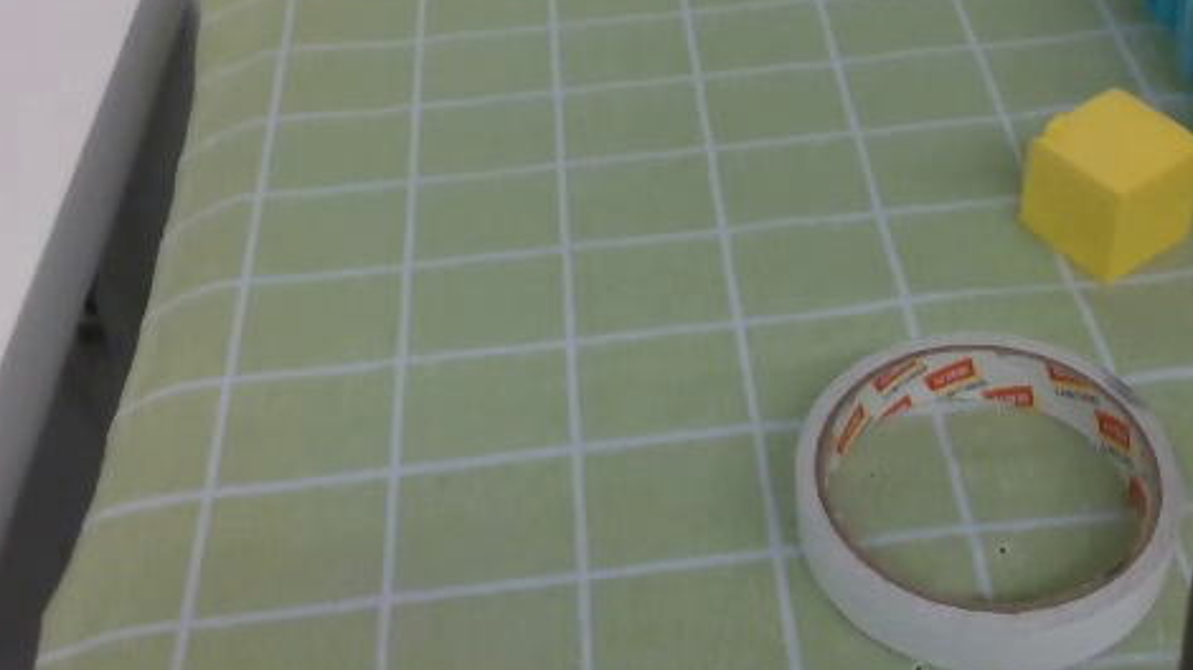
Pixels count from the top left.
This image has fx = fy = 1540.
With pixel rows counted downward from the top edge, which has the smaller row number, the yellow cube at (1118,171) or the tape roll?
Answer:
the yellow cube
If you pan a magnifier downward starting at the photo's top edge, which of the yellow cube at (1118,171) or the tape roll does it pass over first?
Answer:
the yellow cube
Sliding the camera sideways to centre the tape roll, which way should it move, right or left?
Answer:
right
